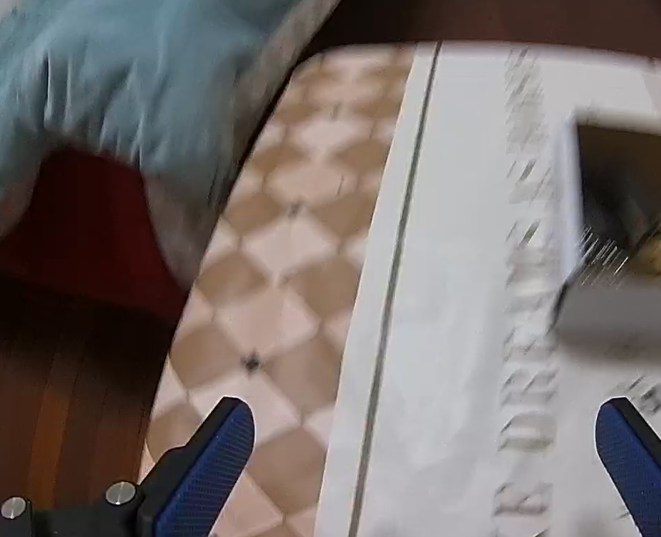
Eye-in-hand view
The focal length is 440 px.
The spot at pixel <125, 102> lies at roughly 34.4 centimeters from the camera.
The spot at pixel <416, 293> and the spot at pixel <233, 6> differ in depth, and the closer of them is the spot at pixel <416, 293>.
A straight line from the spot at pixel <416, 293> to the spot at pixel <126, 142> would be 29.0 centimeters long.
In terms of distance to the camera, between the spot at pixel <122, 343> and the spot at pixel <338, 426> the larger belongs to the spot at pixel <122, 343>.
